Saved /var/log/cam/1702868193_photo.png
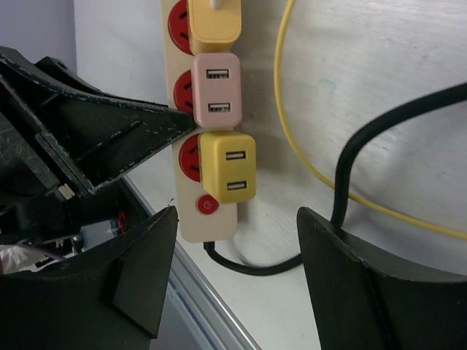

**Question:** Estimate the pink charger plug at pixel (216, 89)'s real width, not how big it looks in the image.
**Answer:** 1.0 inches

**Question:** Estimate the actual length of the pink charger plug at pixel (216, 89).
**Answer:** 1.6 inches

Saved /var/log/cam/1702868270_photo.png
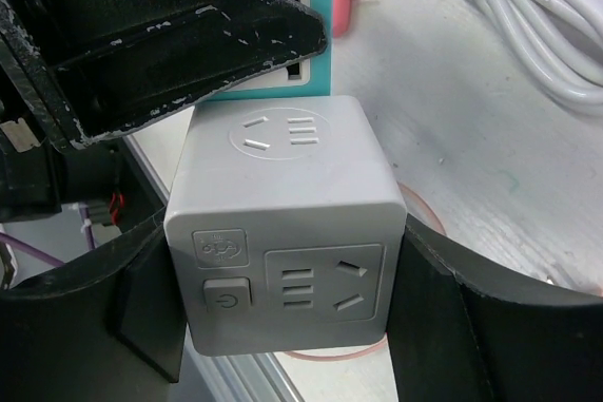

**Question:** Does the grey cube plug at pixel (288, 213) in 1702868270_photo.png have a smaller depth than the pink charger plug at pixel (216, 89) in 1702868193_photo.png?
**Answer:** yes

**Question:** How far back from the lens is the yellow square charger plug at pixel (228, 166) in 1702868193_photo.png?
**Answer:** 6.3 inches

